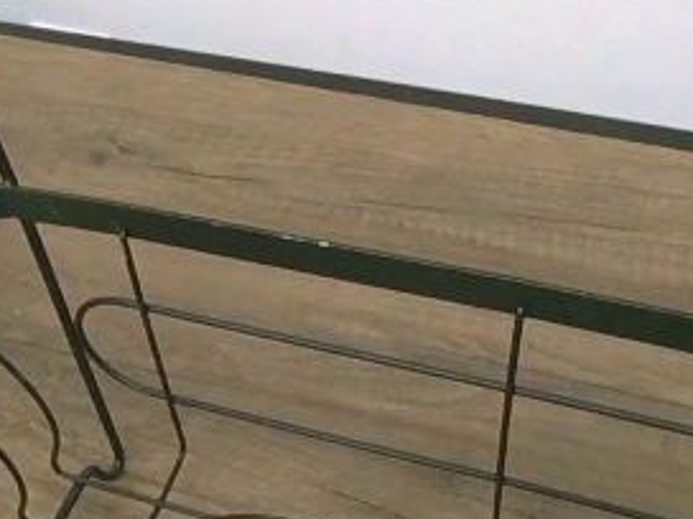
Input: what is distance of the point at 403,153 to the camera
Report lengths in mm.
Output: 564 millimeters
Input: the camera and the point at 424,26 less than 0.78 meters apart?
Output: Yes
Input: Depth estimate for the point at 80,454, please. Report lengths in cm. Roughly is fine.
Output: 44 centimeters
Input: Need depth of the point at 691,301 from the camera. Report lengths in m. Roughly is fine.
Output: 0.48 meters
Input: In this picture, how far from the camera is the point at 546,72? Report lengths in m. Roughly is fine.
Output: 0.58 meters
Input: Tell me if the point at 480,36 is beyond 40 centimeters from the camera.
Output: Yes
